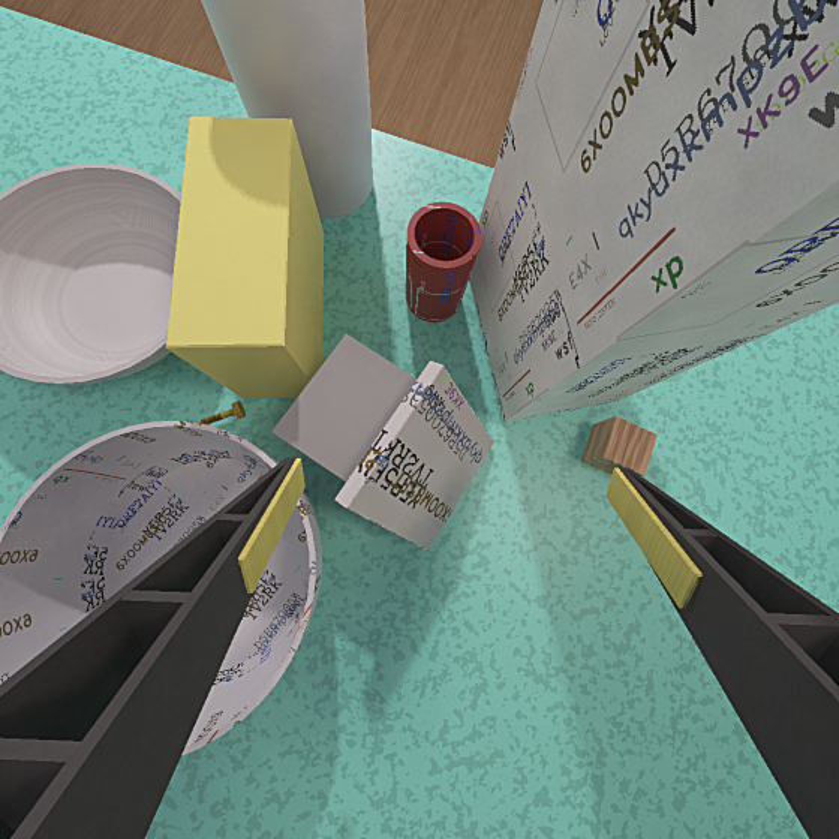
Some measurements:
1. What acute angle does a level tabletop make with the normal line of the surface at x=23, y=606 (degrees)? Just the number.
6
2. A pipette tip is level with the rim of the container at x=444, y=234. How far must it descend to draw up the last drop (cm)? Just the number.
5.1
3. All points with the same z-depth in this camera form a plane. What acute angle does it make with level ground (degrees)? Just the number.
12
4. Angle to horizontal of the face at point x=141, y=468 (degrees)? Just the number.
76
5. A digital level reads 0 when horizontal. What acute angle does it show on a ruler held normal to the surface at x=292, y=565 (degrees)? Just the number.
90
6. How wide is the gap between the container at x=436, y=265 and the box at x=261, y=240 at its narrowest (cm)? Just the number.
5.0
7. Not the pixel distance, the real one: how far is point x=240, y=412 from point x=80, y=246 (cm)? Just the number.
14.2
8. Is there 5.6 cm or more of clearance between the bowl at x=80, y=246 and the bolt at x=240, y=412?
No
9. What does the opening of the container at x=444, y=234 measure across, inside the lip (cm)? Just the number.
2.9
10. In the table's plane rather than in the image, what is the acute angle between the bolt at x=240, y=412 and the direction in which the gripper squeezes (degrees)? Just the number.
24
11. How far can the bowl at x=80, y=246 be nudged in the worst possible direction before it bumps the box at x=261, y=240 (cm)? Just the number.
0.8
